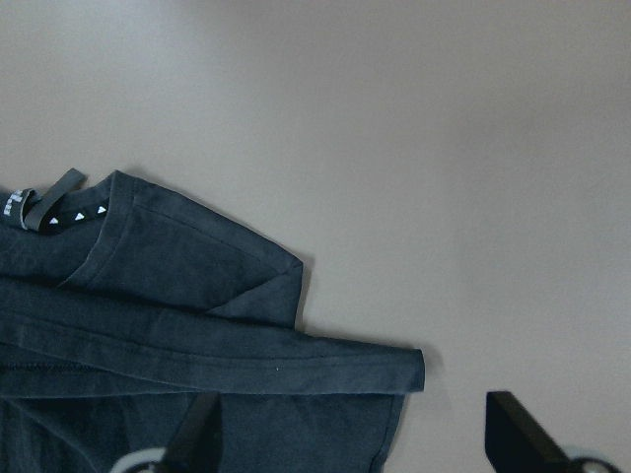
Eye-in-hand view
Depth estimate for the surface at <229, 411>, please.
307 mm from the camera.
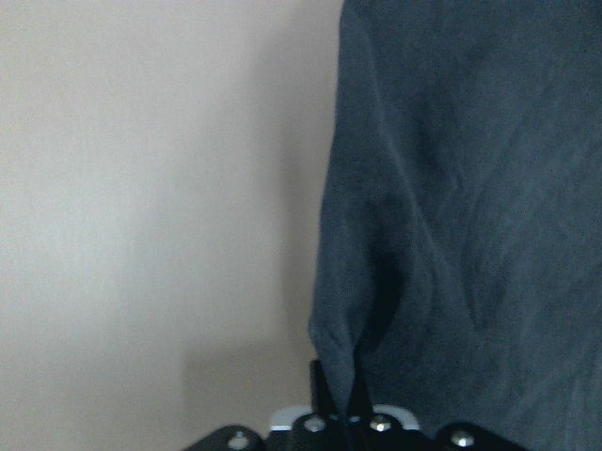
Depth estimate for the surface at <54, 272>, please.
166 mm from the camera.
